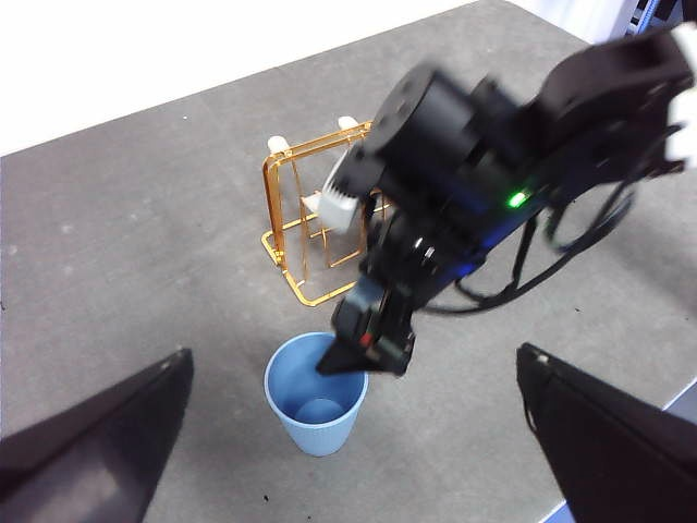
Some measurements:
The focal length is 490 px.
Determine the left-right offset of the pale blue cup located at column 316, row 405 from the fingertips.
[A] right 4.0 centimeters [B] left 4.0 centimeters
Answer: B
Is it an upward or downward move in the gripper's image to point at the pale blue cup located at column 316, row 405?
[A] down [B] up
Answer: A
If the gripper moves 20 centimeters in the direction it points, is it still short of the pale blue cup located at column 316, row 405, or not?
[A] Yes [B] No
Answer: A
